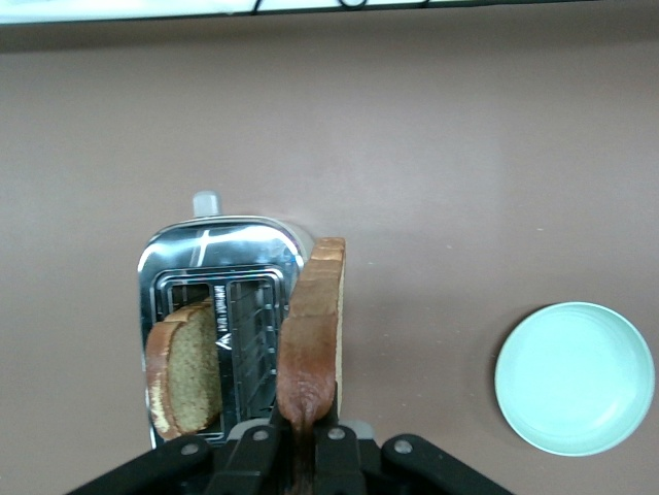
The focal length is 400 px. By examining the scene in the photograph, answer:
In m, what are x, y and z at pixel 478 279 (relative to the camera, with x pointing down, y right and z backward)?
(0.037, 0.191, -0.524)

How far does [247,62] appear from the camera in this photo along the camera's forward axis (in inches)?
20.49

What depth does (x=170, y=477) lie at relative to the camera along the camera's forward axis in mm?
99

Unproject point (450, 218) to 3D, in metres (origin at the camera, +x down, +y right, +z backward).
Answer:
(-0.044, 0.154, -0.522)

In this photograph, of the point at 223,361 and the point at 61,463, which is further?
the point at 61,463

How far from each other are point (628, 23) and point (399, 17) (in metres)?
0.292

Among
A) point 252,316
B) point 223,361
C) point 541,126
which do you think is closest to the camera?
point 223,361

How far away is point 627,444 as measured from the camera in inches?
20.75

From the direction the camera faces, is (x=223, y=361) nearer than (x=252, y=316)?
Yes

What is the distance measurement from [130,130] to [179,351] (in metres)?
0.348

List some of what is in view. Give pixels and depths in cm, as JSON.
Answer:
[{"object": "pale green plate", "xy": [574, 377], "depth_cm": 51.9}, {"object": "toaster", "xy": [210, 248], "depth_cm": 34.5}]

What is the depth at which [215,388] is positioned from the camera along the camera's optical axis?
14.82 inches

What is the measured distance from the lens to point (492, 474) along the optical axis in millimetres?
532

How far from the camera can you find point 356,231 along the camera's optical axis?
1.723 ft

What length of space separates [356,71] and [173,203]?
0.297 meters

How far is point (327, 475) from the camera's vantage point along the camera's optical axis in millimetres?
91

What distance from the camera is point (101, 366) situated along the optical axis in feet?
1.769

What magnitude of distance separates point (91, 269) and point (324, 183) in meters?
0.336
